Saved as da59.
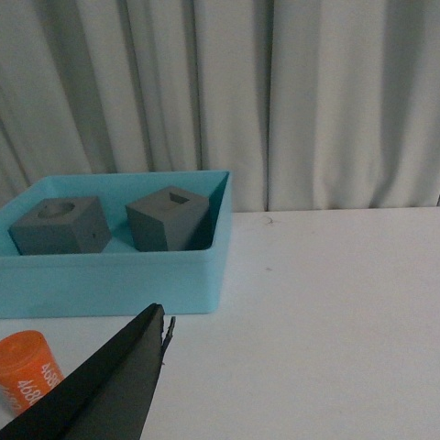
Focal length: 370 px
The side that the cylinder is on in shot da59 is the left.
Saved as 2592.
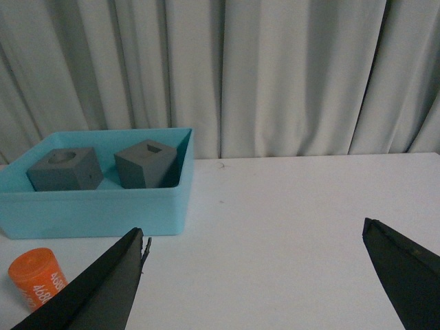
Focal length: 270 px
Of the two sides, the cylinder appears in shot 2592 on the left.
